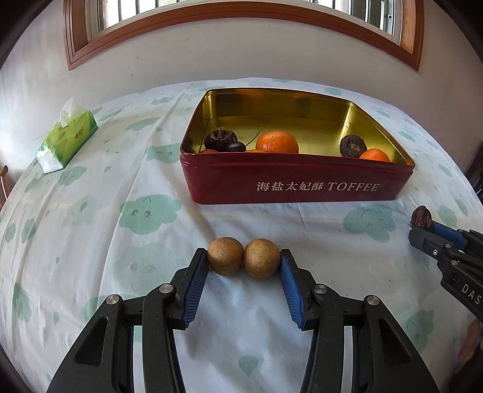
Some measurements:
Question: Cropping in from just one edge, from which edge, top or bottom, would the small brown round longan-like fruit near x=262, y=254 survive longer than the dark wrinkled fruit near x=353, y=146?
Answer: Top

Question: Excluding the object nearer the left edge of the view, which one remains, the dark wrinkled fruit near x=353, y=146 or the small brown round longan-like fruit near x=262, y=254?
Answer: The dark wrinkled fruit

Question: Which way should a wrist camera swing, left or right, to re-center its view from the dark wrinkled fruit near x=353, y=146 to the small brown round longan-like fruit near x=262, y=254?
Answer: Left

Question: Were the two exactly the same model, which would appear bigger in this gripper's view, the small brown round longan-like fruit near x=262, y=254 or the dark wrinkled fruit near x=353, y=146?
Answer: The small brown round longan-like fruit

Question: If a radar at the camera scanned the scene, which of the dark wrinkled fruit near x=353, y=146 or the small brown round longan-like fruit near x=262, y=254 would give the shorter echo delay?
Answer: The small brown round longan-like fruit

